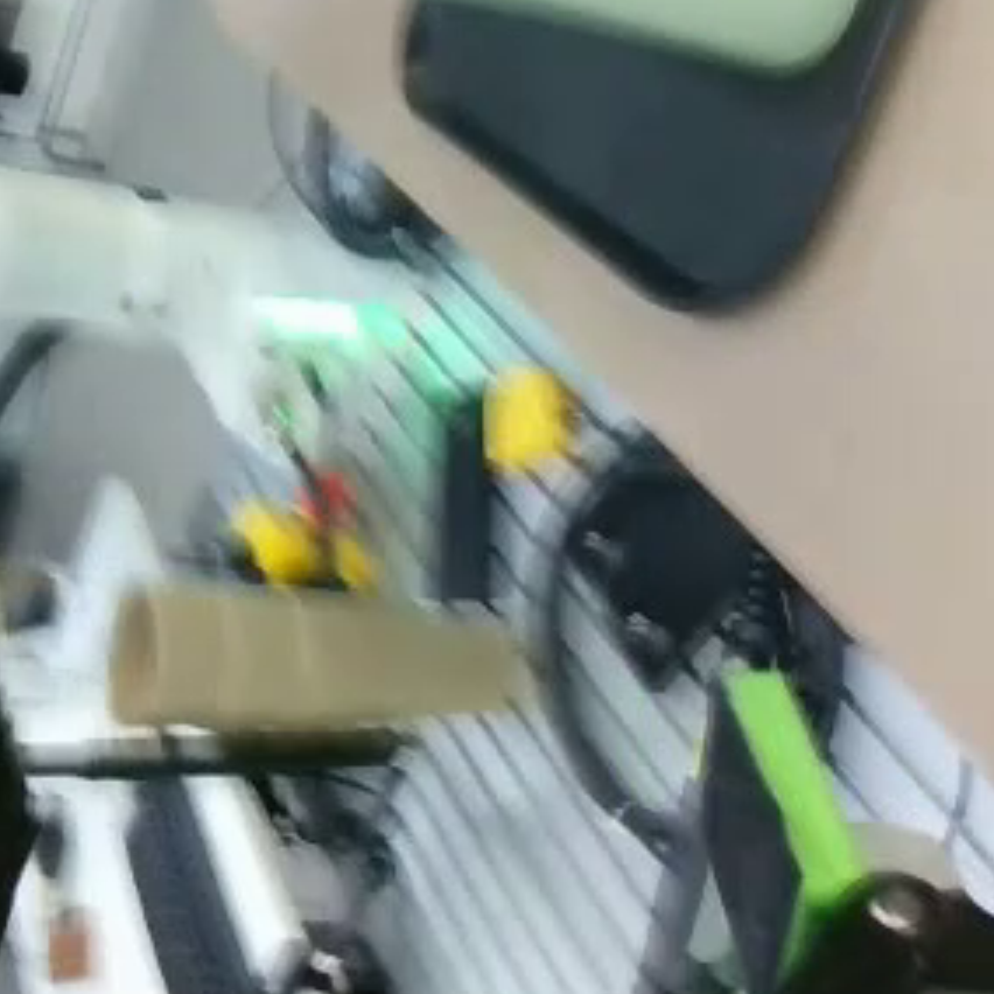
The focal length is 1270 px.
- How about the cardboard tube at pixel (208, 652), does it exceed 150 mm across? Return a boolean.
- False
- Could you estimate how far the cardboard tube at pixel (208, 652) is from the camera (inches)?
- About 26.5 in
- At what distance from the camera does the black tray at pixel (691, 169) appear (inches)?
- About 19.3 in
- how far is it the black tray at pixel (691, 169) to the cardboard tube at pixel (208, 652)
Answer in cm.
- About 36.5 cm
